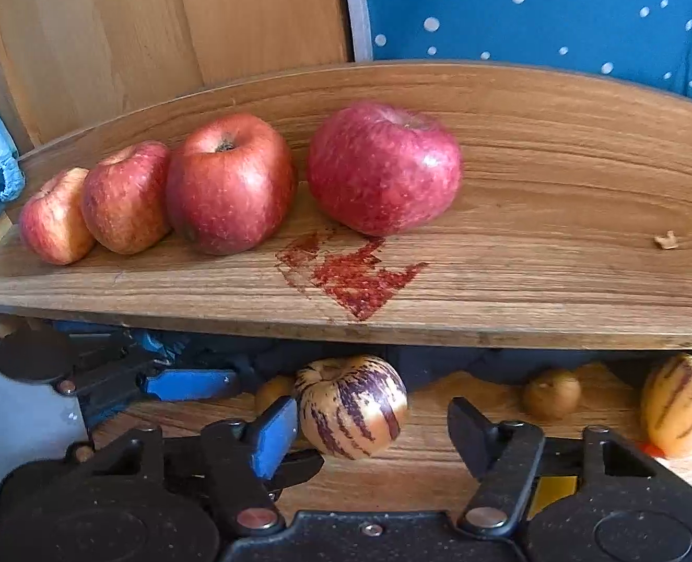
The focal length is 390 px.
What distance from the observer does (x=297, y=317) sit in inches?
6.22

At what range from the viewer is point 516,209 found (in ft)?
0.60

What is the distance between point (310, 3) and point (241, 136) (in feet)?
0.27

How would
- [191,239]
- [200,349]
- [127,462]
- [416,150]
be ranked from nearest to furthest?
[127,462]
[416,150]
[191,239]
[200,349]

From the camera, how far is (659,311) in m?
0.13

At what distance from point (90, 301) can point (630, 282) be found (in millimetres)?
279

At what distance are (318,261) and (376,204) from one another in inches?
1.60

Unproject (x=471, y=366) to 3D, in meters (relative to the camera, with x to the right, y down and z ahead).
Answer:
(0.065, 0.044, 0.190)

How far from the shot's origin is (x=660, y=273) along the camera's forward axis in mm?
141

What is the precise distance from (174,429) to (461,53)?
25.8cm

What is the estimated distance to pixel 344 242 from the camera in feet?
0.61

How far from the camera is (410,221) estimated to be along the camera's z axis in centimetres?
16.2

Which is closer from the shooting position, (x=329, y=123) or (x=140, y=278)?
(x=329, y=123)

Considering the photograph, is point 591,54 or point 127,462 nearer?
point 127,462

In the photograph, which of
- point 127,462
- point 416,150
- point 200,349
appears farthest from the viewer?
point 200,349

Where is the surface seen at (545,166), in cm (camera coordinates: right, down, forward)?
(10.8, -6.5, 18.8)

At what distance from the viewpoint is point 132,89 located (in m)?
0.22

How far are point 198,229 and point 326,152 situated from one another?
0.219 feet

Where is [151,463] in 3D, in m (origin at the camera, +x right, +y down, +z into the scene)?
(-0.042, 0.037, 0.069)

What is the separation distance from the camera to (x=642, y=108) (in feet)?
0.49

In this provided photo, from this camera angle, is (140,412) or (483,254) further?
(140,412)

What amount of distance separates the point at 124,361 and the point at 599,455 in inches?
7.38

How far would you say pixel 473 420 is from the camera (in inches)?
4.02
